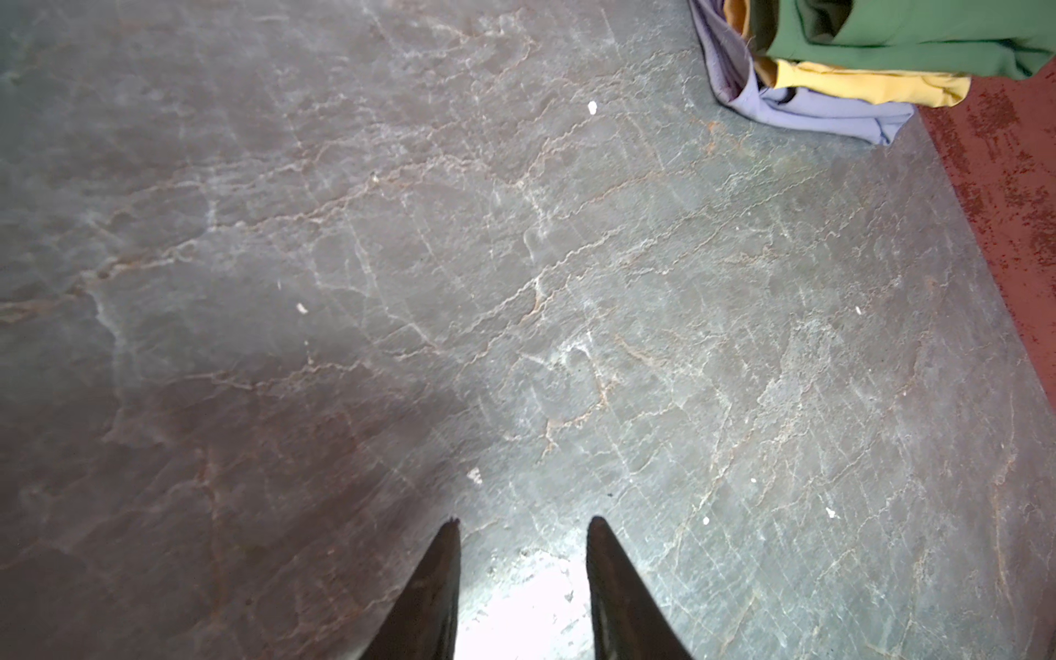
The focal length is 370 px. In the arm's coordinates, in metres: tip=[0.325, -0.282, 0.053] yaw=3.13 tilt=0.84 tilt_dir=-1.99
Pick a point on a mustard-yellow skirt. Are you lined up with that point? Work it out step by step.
Mustard-yellow skirt: at (875, 86)
Spot straight below the gripper: (475, 510)
Gap right in the image ≈ 0.271 m
Gap up in the image ≈ 0.249 m
Image right, in the arm's axes = (cos(yaw), sin(yaw)) = (cos(3.13), sin(3.13)) = (-1.000, 0.012)
Image up, in the arm's axes = (-sin(yaw), cos(yaw)) = (-0.012, -1.000)
Move = gap right × image right + gap up × image up = 0.271 × (-1.000, 0.012) + 0.249 × (-0.012, -1.000) = (-0.274, -0.246) m
Goal = tip + move = (0.325, -0.282) + (-0.274, -0.246) = (0.051, -0.528) m
Length of the move = √((-0.274)² + (-0.246)²) = 0.368 m
Lined up (within 0.02 m)? 0.368 ≥ 0.02, so no
